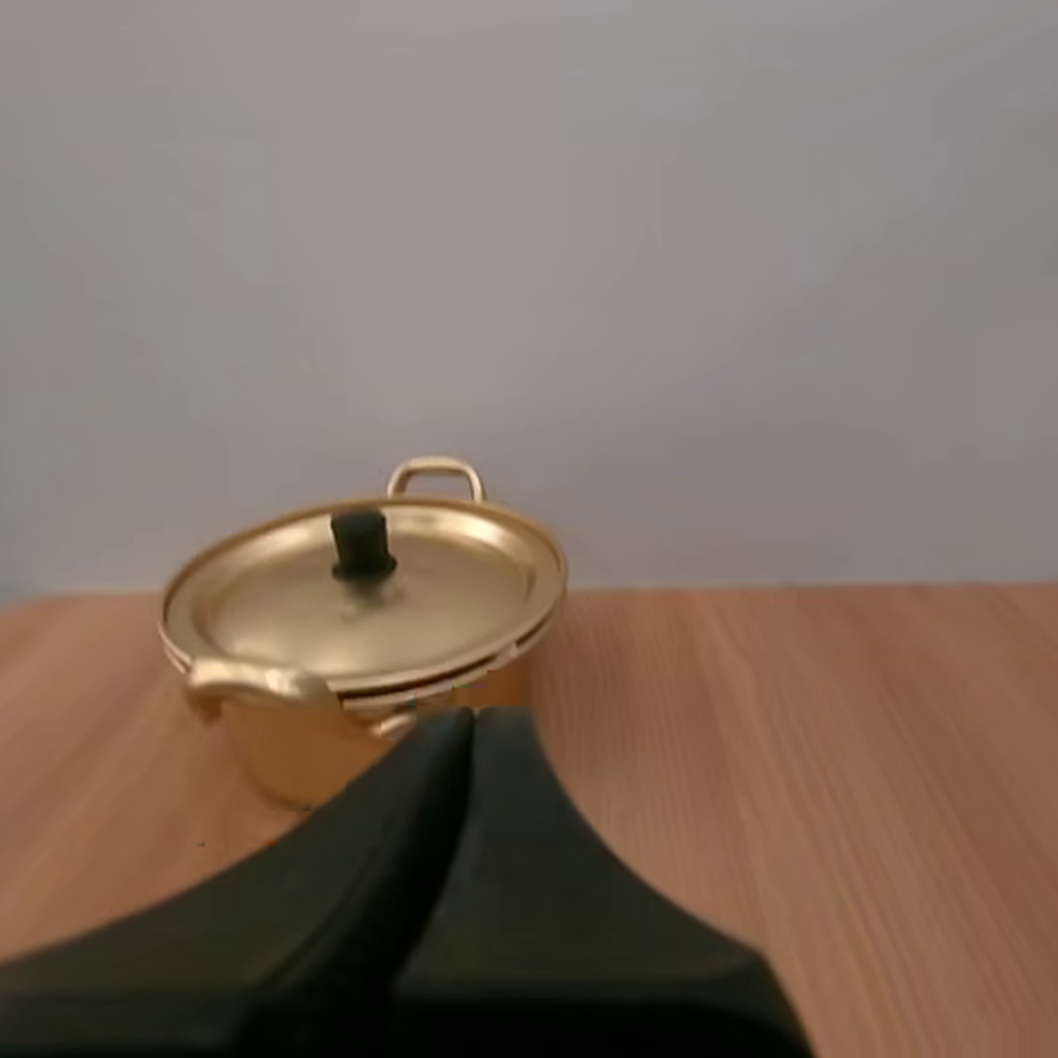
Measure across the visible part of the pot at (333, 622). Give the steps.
Actual size ≈ 16.7 cm
Opposite edges: (195, 708), (549, 535)
Apparent size = √((549 − 195)² + (708 − 535)²) = 394 px
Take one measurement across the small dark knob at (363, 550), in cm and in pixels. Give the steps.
Actual size ≈ 2.9 cm
Opposite edges: (361, 510), (365, 580)
Apparent size = √((365 − 361)² + (580 − 510)²) = 70 px
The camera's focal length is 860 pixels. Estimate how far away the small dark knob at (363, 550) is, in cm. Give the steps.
Depth = focal length × actual size / apparent size = 860 × 2.9 / 70 = 35.6 cm
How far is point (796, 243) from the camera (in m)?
0.431
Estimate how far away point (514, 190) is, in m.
0.422
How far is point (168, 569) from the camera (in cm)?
51.3
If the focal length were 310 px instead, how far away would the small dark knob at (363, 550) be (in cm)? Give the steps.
Depth = focal length × actual size / apparent size = 310 × 2.9 / 70 = 12.8 cm
